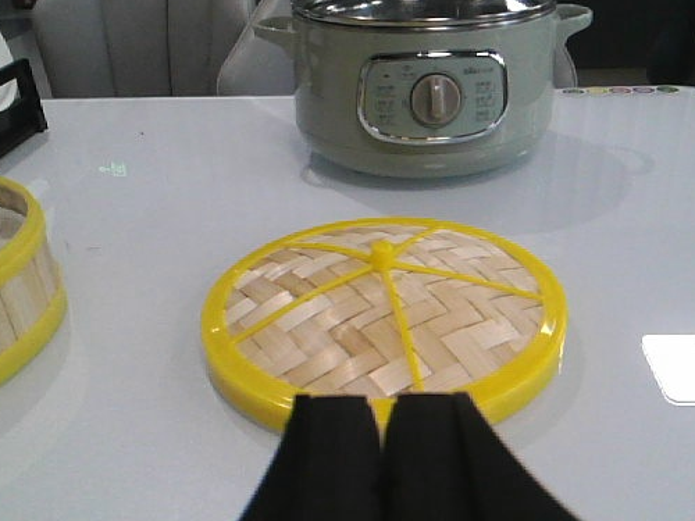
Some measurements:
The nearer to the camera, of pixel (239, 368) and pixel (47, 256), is pixel (239, 368).
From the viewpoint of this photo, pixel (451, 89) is 53.9 cm away.
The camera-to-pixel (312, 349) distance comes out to 36.8 cm.
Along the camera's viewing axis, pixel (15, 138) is 74.3 cm out.
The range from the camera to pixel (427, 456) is 9.8 cm.
